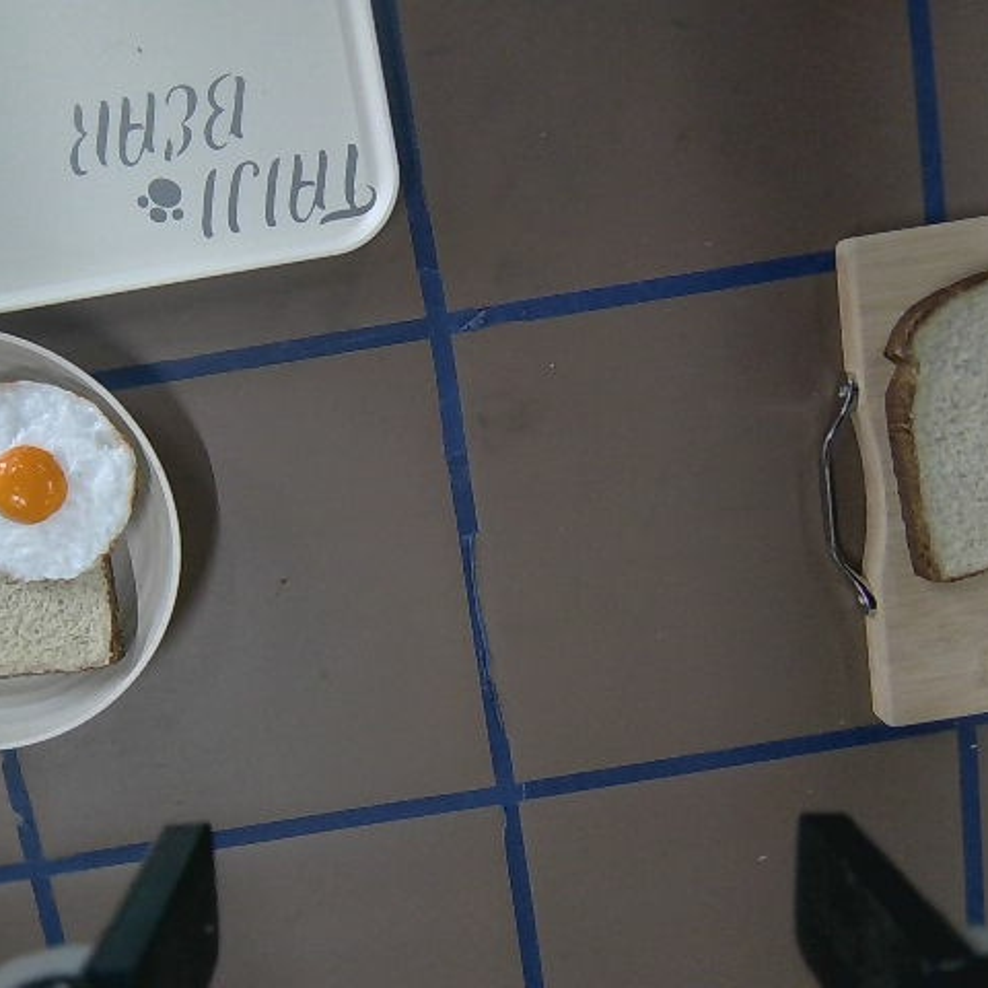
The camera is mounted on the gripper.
The bread at x=984, y=396 sits 38.1 centimetres from the gripper's fingertips.
